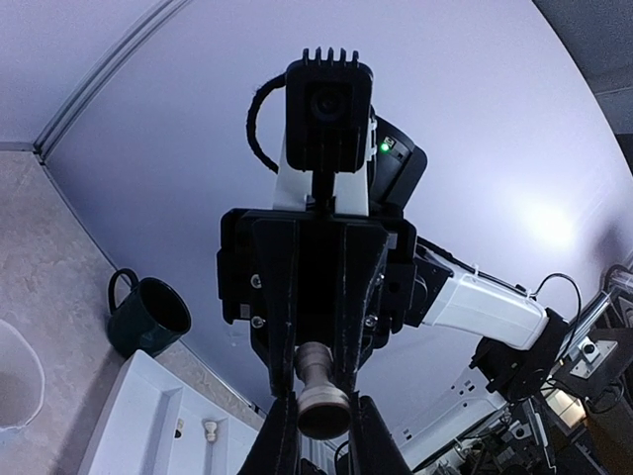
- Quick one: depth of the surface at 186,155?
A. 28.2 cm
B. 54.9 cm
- B.
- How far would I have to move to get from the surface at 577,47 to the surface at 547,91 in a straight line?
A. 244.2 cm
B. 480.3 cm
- A.
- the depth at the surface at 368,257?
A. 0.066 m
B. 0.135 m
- B.
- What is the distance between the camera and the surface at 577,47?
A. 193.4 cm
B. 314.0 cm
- A.
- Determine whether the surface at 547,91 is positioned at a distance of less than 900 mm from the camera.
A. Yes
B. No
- A.
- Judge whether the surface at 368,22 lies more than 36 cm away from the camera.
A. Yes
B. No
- A.
